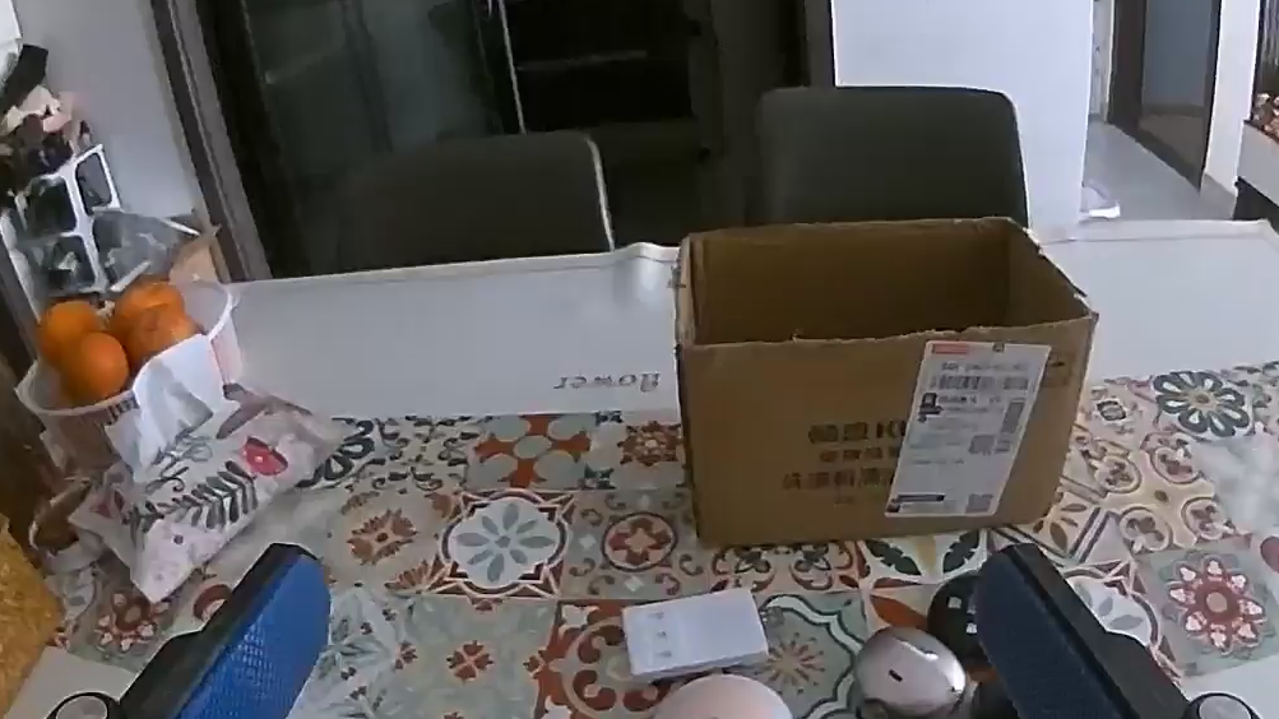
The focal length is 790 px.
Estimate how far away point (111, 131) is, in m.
1.707
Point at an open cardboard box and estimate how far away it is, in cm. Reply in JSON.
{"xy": [883, 377], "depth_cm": 40.4}
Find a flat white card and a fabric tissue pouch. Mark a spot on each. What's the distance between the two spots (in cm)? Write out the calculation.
Flat white card: at (695, 636), depth: about 40.9 cm
Fabric tissue pouch: at (199, 485), depth: about 50.4 cm
Difference in the image plane: about 36.3 cm
Depth difference = 50.4 - 40.9 = 9.5 cm
Straight-line distance = sqrt(difference in the image plane^2 + depth difference^2) = sqrt(36.3^2 + 9.5^2) = 37.5 cm
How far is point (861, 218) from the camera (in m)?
0.994
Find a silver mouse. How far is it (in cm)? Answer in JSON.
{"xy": [908, 671], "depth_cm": 35.5}
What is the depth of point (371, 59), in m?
1.730
